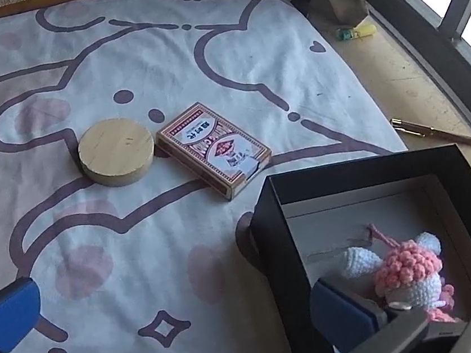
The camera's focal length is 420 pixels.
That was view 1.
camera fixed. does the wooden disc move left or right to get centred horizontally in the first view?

Right.

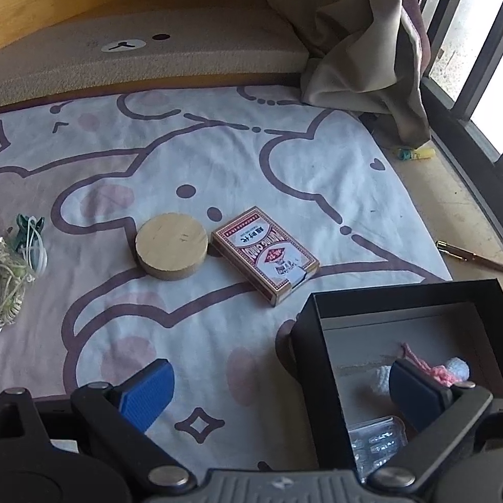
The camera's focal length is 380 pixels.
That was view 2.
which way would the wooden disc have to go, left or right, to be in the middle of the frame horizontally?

Right.

